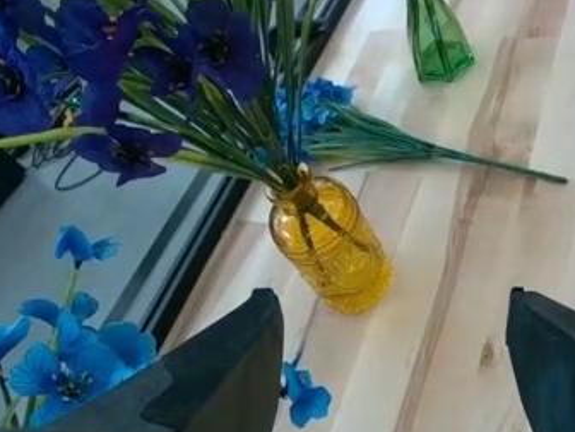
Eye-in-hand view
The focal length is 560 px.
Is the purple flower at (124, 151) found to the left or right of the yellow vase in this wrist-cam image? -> left
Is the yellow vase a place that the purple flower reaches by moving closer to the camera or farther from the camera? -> farther
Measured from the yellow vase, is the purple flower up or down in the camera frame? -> up
